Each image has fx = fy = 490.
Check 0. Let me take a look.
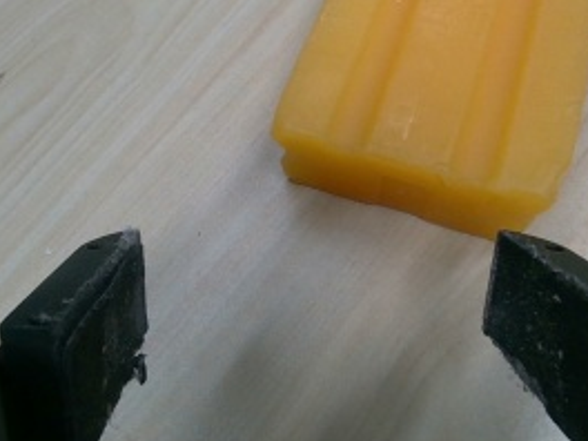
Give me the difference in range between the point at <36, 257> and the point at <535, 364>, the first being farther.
6.7cm
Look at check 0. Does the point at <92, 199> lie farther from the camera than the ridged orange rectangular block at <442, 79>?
Yes
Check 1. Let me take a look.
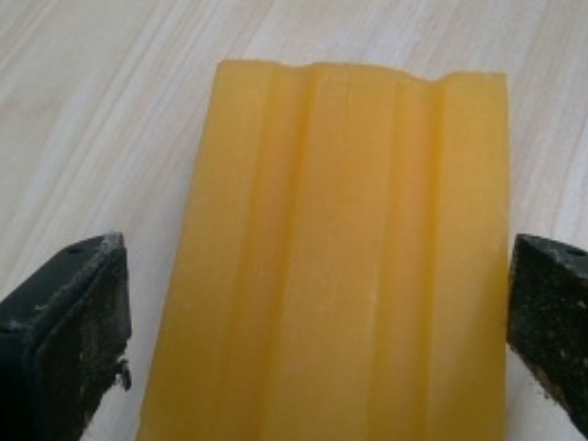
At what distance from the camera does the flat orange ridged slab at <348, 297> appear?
10.0cm
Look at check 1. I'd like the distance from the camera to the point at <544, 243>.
8.9cm
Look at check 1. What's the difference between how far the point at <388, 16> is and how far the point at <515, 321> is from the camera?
6.8cm
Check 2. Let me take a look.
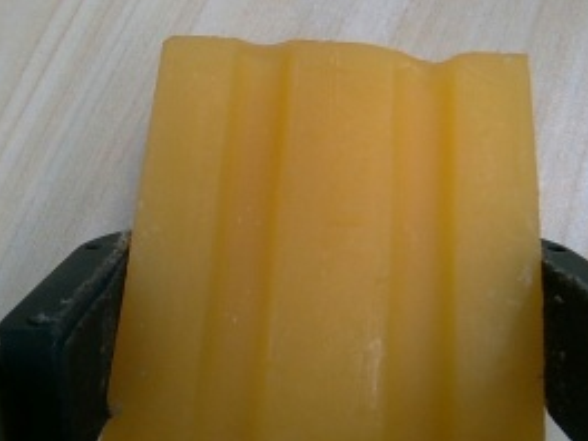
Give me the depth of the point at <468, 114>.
8.4cm
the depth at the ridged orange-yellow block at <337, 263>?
7.4cm
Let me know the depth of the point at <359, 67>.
8.1cm
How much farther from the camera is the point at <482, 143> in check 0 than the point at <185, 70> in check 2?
3.4cm
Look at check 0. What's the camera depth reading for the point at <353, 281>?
13.9cm
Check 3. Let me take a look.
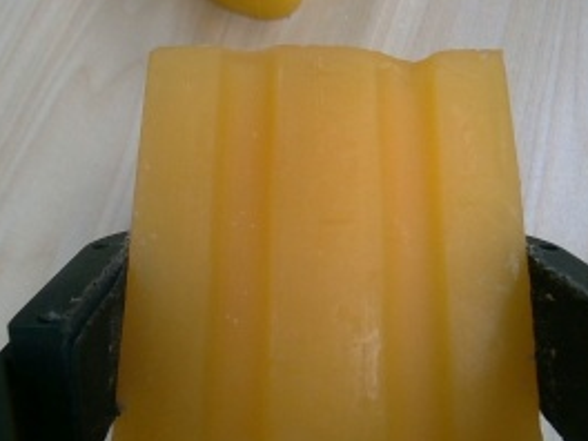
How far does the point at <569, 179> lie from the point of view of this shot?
17.2cm
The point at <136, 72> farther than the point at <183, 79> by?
10.3cm
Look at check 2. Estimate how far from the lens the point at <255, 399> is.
7.0cm
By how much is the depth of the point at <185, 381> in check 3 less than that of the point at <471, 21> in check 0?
5.4cm
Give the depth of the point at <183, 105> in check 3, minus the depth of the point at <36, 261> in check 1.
-5.8cm
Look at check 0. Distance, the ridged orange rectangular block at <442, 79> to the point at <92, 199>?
11.3cm
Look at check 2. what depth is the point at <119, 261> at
7.9cm
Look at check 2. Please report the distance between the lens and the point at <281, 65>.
8.2cm
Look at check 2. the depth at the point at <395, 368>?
7.2cm
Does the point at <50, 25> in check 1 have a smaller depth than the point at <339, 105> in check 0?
No
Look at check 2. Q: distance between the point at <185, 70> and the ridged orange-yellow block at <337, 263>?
4.2cm
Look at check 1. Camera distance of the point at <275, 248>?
10.4cm
